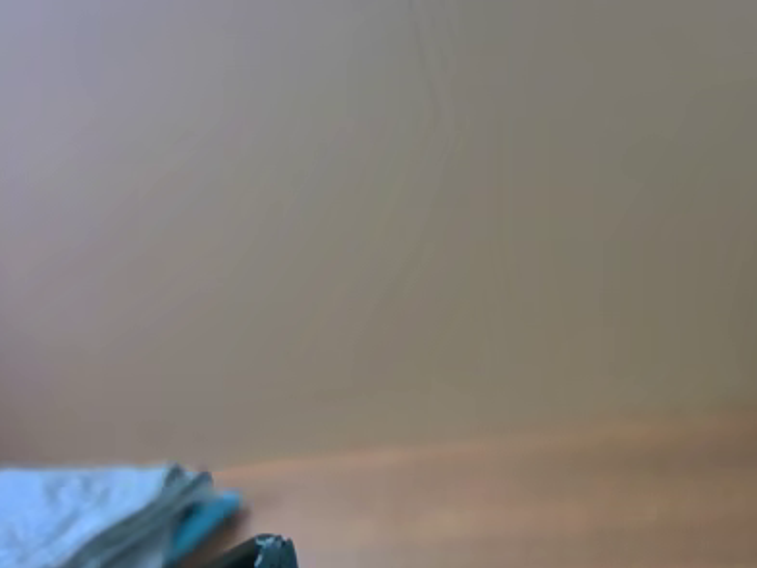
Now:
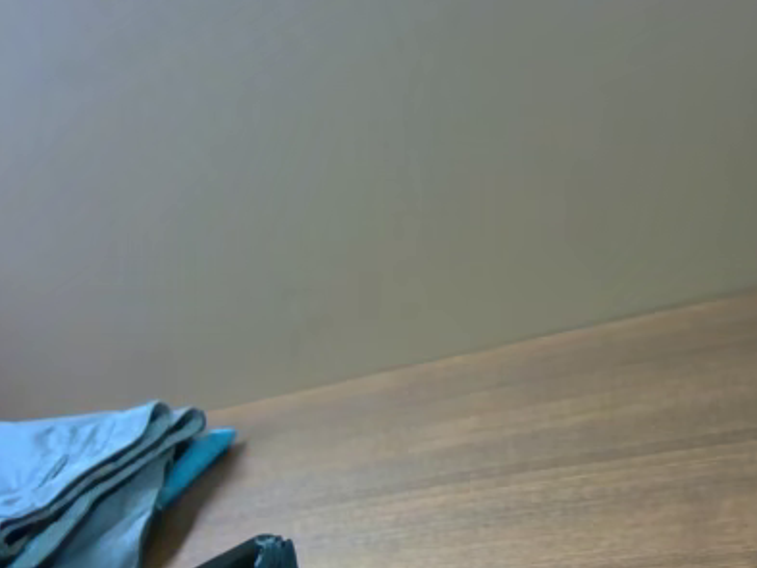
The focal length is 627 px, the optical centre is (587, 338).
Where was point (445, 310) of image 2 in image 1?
[458, 396]
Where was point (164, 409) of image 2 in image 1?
[178, 472]
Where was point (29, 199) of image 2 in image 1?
[76, 257]
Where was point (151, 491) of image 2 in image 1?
[157, 556]
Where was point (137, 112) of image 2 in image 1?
[193, 190]
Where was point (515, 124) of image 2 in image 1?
[542, 234]
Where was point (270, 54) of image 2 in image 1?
[324, 153]
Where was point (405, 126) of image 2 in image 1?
[440, 226]
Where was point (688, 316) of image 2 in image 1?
[689, 424]
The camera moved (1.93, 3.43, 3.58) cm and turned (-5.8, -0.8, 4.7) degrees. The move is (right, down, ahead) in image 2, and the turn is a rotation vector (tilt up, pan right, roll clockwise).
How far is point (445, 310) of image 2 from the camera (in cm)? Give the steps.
Same point in image 1: (458, 396)
Lens distortion: small
Corrected for the turn = (458, 396) rotated by (5.8, 0.8, -4.7) degrees = (470, 342)
Shift in y = 342 - 310 = 32 px
Pixels from centre = 342 - 338 = 4 px
Depth = (focal length * move down - pixels from centre * move ahead) / shift = (627 * 3.43 - 4 * 3.58) / 32 = (2150.61 - 14.32) / 32 = 2136.29 / 32 = 66.8 cm
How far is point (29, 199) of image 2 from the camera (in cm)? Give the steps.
Same point in image 1: (76, 257)
Lens distortion: small
Corrected for the turn = (76, 257) rotated by (5.8, 0.8, -4.7) degrees = (75, 235)
Shift in x = 75 - 29 = 46 px
Pixels from centre = 75 - 587 = -512 px
Depth = (focal length * move right - pixels from centre * move ahead) / shift = (627 * 1.93 - (-512) * 3.58) / 46 = (1210.11 - (-1832.96)) / 46 = 3043.07 / 46 = 66.2 cm
